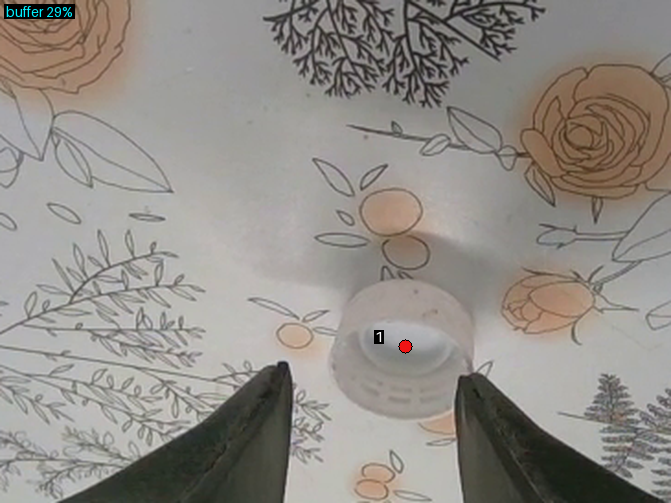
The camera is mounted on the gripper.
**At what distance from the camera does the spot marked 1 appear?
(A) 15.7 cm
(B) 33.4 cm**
A

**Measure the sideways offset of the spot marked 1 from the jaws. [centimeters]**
Right by 0.7 cm.

